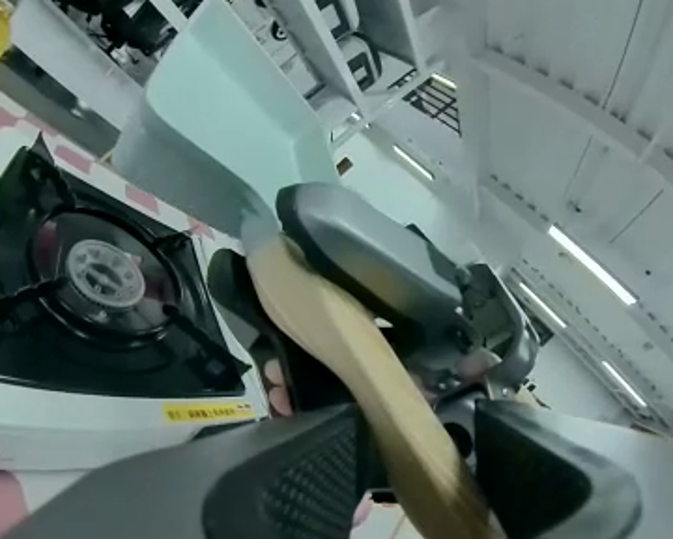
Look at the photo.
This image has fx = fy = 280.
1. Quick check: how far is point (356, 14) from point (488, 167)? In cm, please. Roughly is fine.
311 centimetres
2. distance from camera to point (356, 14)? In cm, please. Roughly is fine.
110 centimetres
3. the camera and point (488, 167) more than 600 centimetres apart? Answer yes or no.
no
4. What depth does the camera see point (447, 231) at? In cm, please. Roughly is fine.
433 centimetres
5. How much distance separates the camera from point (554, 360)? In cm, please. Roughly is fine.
362 centimetres
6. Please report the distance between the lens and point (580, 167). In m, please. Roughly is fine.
1.85 metres
